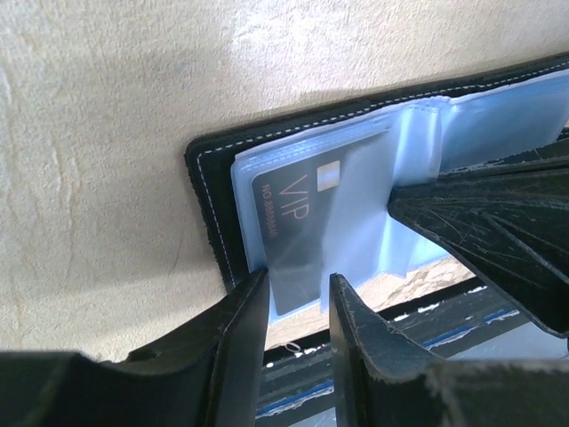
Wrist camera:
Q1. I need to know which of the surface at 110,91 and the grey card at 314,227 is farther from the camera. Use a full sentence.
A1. Between the surface at 110,91 and the grey card at 314,227, the one lying at greater depth is the grey card at 314,227.

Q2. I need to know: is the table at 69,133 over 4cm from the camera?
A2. Yep

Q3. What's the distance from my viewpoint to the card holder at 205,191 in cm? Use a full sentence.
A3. The card holder at 205,191 sits 11.7cm from the camera.

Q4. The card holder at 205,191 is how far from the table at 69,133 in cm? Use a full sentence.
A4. From the table at 69,133 to the card holder at 205,191 it is 3.7cm.

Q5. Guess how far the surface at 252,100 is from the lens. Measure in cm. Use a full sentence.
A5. From where the picture was taken, the surface at 252,100 is about 10.9cm away.

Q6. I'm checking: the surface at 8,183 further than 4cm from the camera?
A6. Yep

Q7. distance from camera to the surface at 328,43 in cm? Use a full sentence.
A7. The range from the camera to the surface at 328,43 is 10.4cm.

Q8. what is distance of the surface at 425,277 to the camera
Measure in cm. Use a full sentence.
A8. The z-distance from the camera to the surface at 425,277 is 23.0cm.

